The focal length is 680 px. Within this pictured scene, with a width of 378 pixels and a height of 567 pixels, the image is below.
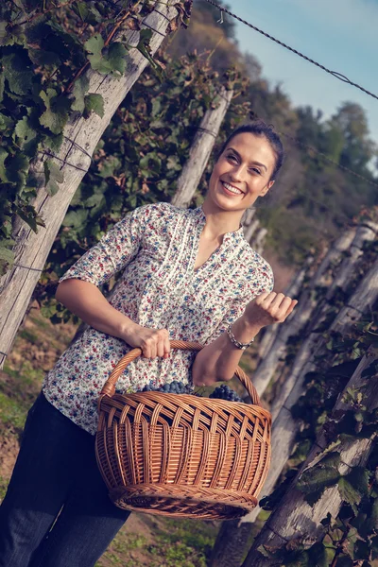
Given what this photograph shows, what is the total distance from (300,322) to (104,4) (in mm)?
6697

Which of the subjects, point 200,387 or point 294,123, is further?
point 294,123

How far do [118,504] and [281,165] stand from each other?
1.38m

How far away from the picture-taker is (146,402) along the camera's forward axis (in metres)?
2.01

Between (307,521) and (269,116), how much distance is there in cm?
3141

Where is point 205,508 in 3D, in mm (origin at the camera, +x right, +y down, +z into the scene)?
(52, 710, 2143)

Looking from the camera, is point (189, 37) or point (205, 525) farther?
point (189, 37)

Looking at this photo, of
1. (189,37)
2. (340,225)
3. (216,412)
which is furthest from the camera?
(189,37)

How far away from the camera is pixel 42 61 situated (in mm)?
2879

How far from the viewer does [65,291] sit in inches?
94.0

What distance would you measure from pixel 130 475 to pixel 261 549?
1.14 m

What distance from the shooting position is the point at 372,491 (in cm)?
288

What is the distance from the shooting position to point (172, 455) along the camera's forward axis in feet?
6.51

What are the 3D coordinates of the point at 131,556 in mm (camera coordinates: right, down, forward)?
(-399, 1904, 4750)

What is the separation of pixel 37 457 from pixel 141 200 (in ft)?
9.14

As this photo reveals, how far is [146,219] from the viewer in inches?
96.5

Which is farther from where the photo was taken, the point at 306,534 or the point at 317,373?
the point at 317,373

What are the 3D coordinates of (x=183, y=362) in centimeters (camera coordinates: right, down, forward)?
(-2, 28, 241)

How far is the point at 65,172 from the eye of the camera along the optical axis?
3021mm

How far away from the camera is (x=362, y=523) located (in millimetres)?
2867

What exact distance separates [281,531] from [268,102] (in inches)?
1378

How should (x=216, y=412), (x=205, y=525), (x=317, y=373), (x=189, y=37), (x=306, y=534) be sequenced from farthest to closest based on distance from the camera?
(x=189, y=37) → (x=205, y=525) → (x=317, y=373) → (x=306, y=534) → (x=216, y=412)

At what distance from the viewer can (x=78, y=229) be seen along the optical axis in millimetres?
4508
